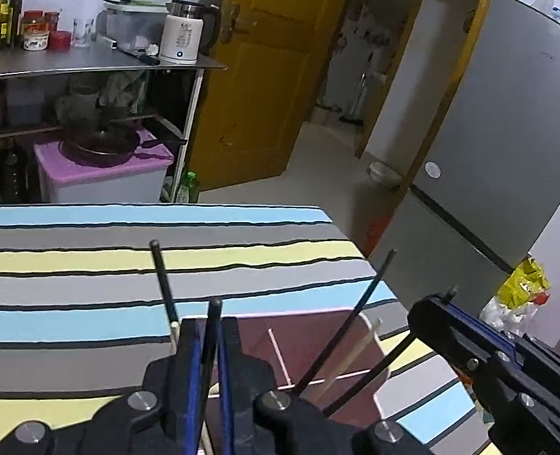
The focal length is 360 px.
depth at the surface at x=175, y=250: 0.46m
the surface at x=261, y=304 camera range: 0.42m
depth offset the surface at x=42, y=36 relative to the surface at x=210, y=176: -0.84m
